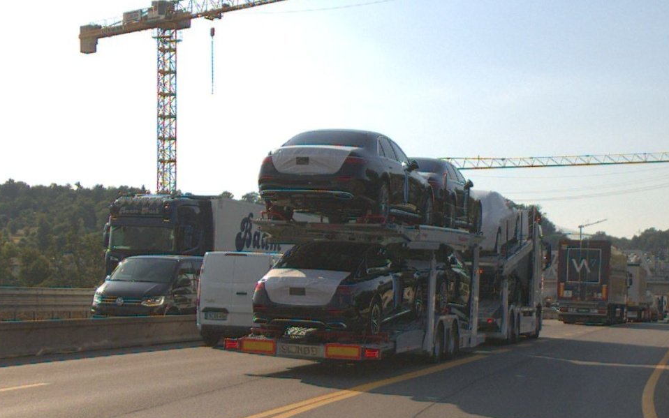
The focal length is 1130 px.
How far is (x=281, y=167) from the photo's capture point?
56.5 ft

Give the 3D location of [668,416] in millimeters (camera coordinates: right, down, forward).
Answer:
(3831, 2269, 12737)

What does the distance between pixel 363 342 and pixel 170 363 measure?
137 inches

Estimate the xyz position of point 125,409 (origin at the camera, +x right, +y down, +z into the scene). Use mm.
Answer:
(-2300, 2107, 12365)

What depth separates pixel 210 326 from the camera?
2359cm

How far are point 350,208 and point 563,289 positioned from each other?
131 feet

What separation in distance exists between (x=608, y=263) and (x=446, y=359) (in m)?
34.9

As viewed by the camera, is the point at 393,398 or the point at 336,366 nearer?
the point at 393,398

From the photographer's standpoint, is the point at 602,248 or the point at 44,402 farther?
the point at 602,248

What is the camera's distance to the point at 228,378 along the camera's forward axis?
1634 centimetres

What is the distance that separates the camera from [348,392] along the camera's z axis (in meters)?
14.7

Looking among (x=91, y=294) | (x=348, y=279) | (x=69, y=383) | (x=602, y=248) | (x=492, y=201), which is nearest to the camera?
(x=69, y=383)

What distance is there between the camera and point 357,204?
58.1 ft

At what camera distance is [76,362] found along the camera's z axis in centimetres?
1873

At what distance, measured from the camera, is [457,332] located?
2253 cm

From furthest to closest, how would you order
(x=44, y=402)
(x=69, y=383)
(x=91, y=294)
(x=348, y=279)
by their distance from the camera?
(x=91, y=294) > (x=348, y=279) > (x=69, y=383) > (x=44, y=402)

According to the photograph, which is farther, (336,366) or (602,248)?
(602,248)

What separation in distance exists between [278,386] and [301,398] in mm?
1441

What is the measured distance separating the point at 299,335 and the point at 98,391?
4.97 m

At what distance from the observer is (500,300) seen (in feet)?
94.3

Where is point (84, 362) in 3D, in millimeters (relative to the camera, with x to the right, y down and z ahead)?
(-4158, 2437, 18783)

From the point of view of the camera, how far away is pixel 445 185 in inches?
828

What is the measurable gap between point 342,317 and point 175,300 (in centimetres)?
900
